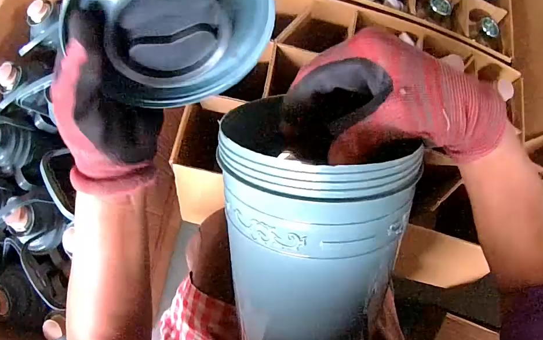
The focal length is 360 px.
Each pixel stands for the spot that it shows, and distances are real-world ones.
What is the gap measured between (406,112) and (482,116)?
0.058m

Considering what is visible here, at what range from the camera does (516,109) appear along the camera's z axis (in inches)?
22.30

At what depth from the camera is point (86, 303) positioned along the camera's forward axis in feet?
0.784

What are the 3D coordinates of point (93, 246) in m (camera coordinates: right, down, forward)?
(-0.131, 0.054, 0.237)

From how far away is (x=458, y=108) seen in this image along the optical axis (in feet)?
0.630

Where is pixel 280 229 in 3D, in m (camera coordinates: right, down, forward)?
(0.005, 0.032, 0.192)

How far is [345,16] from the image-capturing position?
1.947 feet

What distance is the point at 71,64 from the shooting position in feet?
0.600

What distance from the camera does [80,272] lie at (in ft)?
0.798

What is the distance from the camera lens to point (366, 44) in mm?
199

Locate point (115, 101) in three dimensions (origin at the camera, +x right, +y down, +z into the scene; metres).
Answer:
(-0.098, -0.045, 0.211)

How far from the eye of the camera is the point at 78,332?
0.239 m

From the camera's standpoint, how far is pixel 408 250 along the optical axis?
56.2cm
